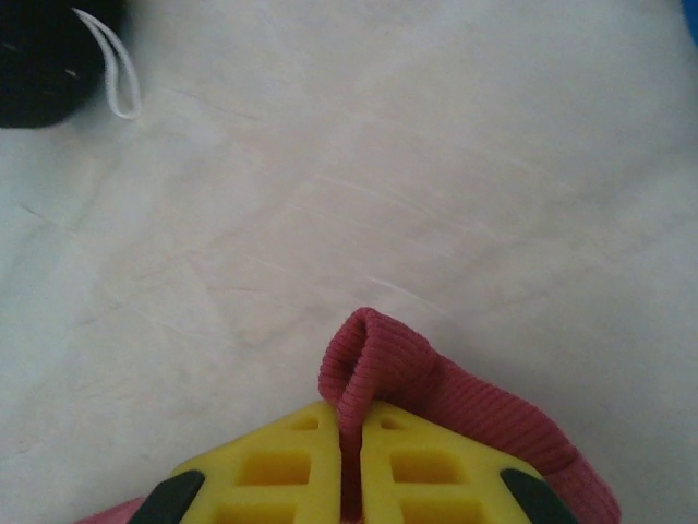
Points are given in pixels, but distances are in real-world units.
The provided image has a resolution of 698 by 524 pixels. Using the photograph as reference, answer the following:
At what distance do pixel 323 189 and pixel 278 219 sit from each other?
0.063ft

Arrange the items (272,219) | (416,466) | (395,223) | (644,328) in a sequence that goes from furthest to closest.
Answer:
(272,219) → (395,223) → (644,328) → (416,466)

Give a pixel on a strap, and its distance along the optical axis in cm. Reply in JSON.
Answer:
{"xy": [376, 349], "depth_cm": 8.6}

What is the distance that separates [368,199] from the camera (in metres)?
0.13

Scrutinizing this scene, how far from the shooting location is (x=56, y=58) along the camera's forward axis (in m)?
0.17

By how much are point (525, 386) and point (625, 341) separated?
0.97 inches

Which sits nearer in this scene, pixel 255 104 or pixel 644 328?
pixel 644 328

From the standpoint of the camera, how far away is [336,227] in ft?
0.44

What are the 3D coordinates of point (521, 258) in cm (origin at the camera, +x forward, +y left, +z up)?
(10.9, -4.5, 0.1)

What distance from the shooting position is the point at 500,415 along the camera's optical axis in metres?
0.09

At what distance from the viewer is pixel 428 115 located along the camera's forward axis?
0.12 meters

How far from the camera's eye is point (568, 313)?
0.10 meters

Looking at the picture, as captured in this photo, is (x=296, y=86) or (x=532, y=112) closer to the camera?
(x=532, y=112)

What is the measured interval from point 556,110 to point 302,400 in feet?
0.35

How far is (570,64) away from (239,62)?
115 mm

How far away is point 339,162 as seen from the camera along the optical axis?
0.449ft

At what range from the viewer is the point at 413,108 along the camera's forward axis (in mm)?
127

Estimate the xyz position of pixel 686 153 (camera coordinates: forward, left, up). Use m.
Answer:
(0.096, -0.077, 0.025)
